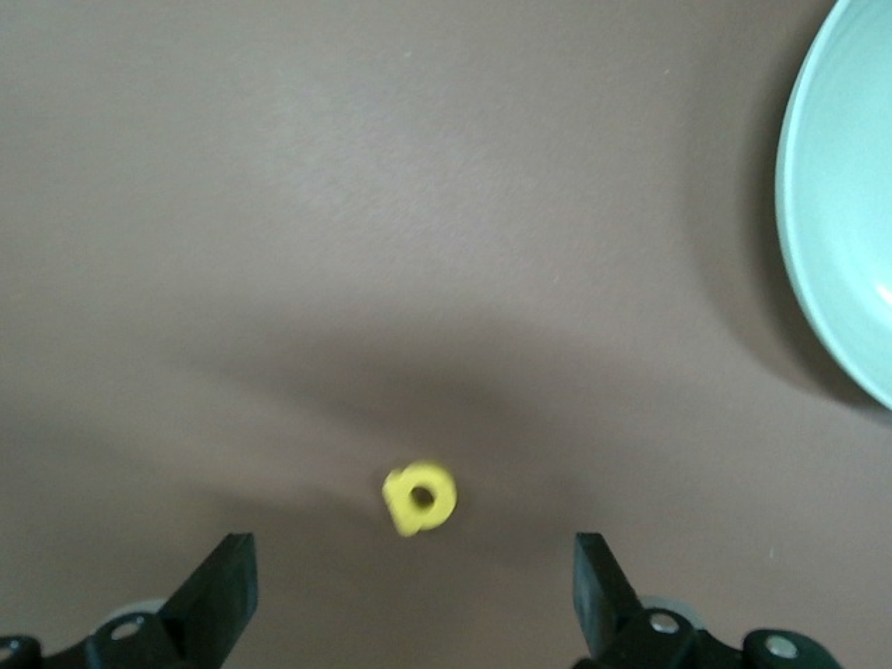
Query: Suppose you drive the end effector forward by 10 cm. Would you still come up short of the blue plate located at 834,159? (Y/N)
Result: N.
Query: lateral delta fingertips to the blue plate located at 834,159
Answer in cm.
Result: Right by 15.5 cm.
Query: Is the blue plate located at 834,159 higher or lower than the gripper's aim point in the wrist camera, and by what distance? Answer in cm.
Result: Up by 12.7 cm.
